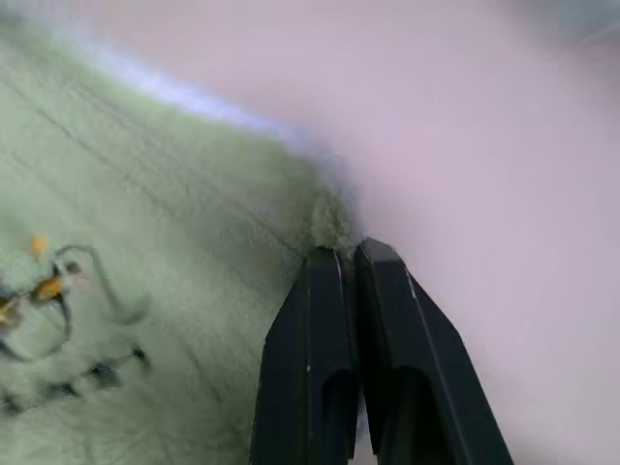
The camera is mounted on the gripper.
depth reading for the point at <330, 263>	8.0 cm
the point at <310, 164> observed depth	10.6 cm
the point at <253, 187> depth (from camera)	10.4 cm
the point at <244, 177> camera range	10.5 cm
